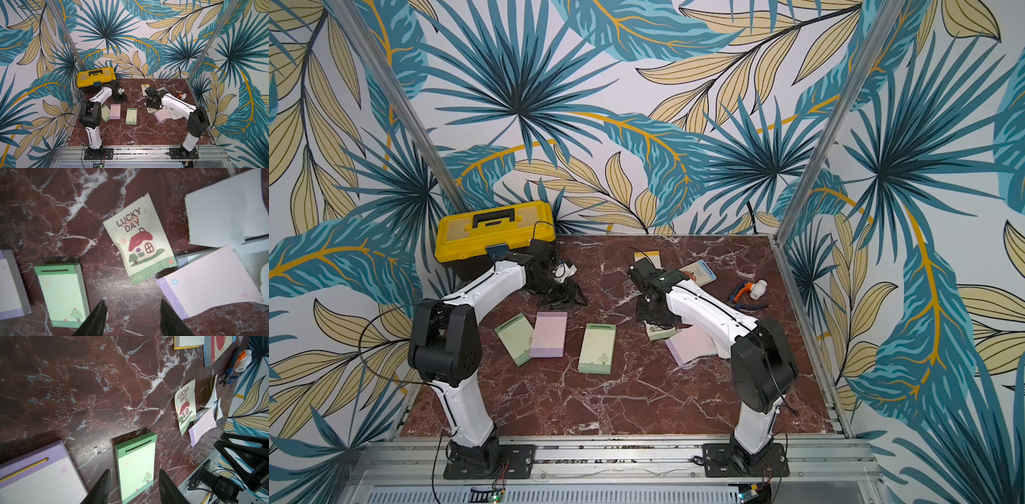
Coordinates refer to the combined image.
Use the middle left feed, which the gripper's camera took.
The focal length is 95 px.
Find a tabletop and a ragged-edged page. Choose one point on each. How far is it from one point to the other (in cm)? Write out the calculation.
Tabletop: at (58, 211), depth ≈ 18.2 cm
Ragged-edged page: at (139, 243), depth ≈ 17.6 cm
Difference in the image plane ≈ 16.7 cm
Depth difference = 18.2 − 17.6 = 0.6 cm
Straight-line distance = √(difference in the image plane² + depth difference²) = √(16.7² + 0.6²) = 16.7 cm
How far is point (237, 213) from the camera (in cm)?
14.0
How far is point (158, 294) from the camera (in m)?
0.192
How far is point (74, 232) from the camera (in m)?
0.187
